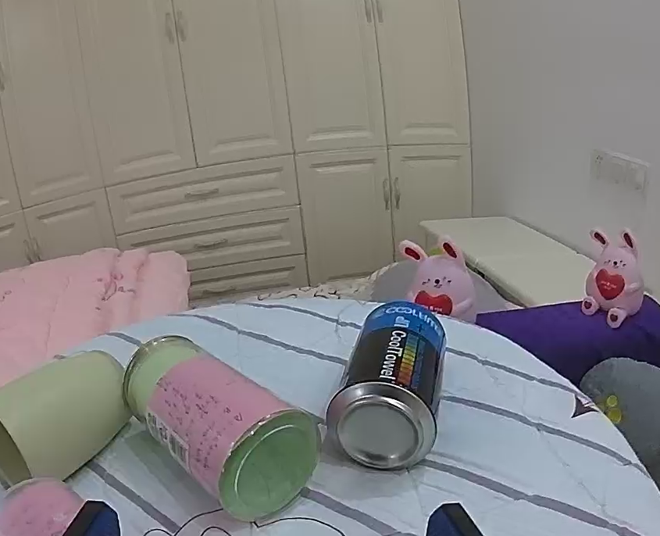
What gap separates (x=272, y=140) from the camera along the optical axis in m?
1.923

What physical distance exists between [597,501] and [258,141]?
1.861 m

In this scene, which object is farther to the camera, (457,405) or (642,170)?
(642,170)

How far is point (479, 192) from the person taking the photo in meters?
2.073

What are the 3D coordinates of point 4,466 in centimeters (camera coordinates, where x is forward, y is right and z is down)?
(26.2, -23.0, 12.9)

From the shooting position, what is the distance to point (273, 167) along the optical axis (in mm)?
1962

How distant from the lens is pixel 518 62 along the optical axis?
156.8cm

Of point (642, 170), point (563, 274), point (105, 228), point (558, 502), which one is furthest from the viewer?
point (105, 228)

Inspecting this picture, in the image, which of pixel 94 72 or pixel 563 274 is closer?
pixel 563 274

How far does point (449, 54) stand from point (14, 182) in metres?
1.923

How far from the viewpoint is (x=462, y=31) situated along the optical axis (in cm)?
190.8

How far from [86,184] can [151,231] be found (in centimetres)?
35.0

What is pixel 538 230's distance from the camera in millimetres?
1642

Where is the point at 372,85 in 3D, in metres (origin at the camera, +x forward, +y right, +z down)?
(1.928, 0.189, -0.774)

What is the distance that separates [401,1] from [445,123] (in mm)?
574

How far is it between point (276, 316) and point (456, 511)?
0.389m

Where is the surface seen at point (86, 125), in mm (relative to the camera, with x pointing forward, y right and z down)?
(1744, -954, -636)

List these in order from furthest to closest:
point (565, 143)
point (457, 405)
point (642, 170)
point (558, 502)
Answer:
point (565, 143) > point (642, 170) > point (457, 405) > point (558, 502)

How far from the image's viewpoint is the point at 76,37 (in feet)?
5.322

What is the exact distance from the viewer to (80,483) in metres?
0.261

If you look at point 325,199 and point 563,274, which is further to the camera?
point 325,199

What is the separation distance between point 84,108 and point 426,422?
1949mm

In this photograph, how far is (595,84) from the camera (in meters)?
1.194
